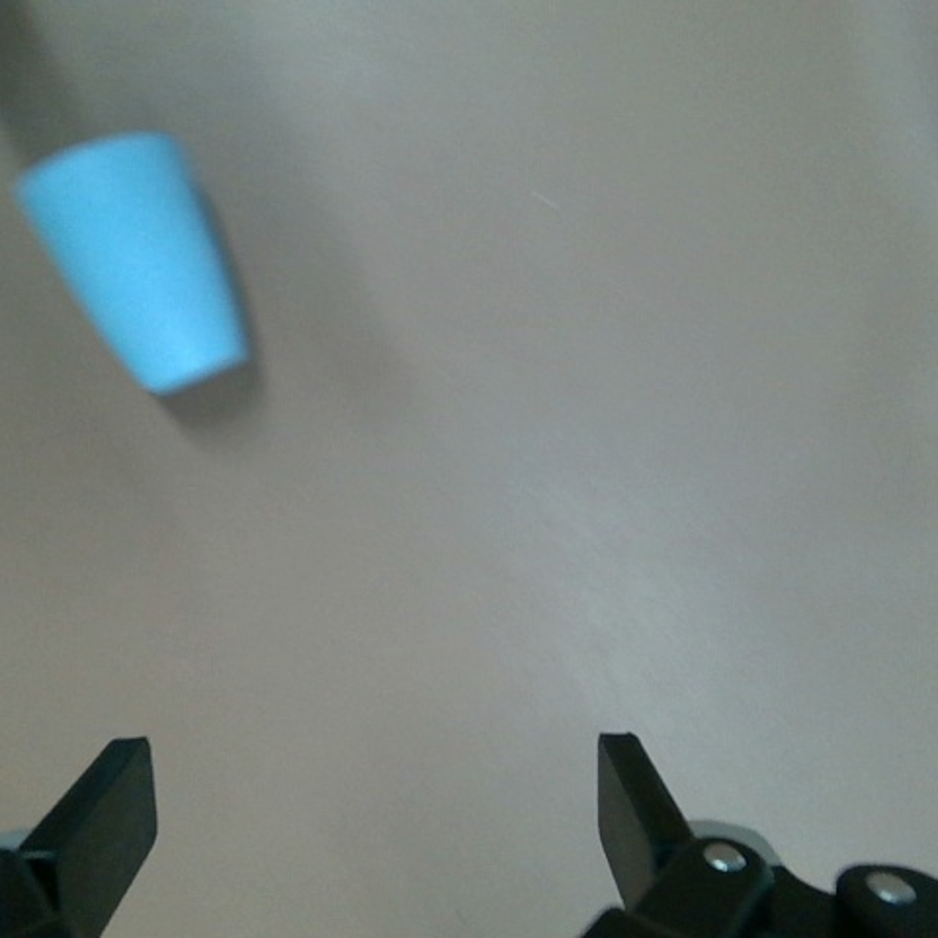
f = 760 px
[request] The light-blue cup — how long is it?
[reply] 0.110m
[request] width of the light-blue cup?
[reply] 0.070m
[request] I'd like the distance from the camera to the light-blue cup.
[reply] 0.325m
